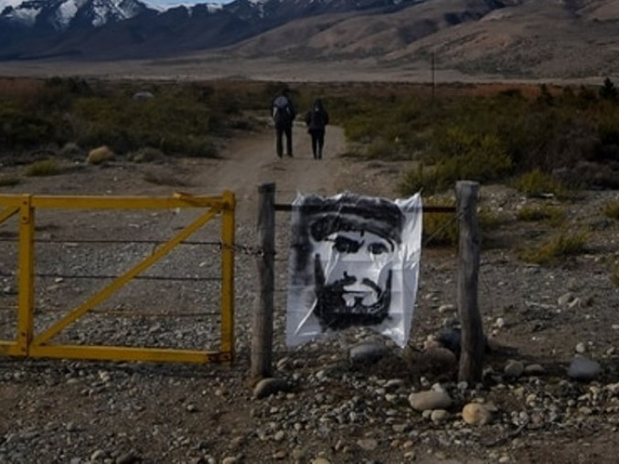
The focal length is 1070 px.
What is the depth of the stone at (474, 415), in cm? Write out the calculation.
Edges: (461, 414), (491, 414)
True size ≈ 18.8 cm
Size in pixels = 491 − 461 = 30 px
Depth = focal length × true size / size in pixels = 1070 × 18.8 / 30 = 670.5 cm
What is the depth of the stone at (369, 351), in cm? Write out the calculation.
Edges: (348, 359), (389, 348)
True size ≈ 30.2 cm
Size in pixels = √((389 − 348)² + (359 − 348)²) = 42 px
Depth = focal length × true size / size in pixels = 1070 × 30.2 / 42 = 769.4 cm
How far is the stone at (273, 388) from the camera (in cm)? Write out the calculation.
Edges: (252, 394), (290, 383)
True size ≈ 26.1 cm
Size in pixels = √((290 − 252)² + (394 − 383)²) = 40 px
Depth = focal length × true size / size in pixels = 1070 × 26.1 / 40 = 698.2 cm
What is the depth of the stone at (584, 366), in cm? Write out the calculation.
Edges: (566, 369), (602, 369)
True size ≈ 24.9 cm
Size in pixels = 602 − 566 = 36 px
Depth = focal length × true size / size in pixels = 1070 × 24.9 / 36 = 740.1 cm
